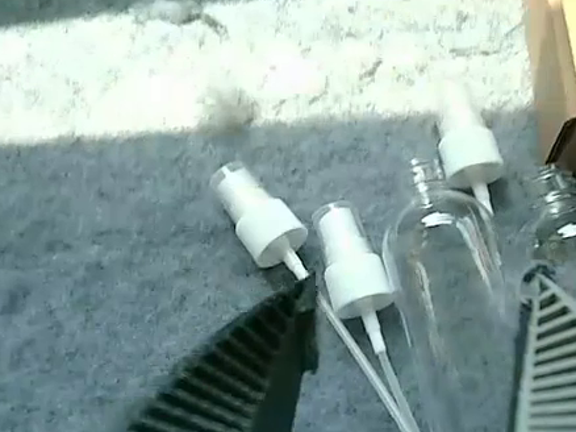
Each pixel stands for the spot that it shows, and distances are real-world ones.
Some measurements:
**How far are pixel <495, 24> and pixel <410, 333> from each other? No need to be exact.**
15cm

**Give the depth of pixel <339, 277> relative to the camera. No need to be exact.**
21cm

**what is distance of pixel <495, 100> to the camera
No need to be exact.**
24cm

**Tell which is farther away: pixel <208, 389> or pixel <117, 57>.**
pixel <117, 57>

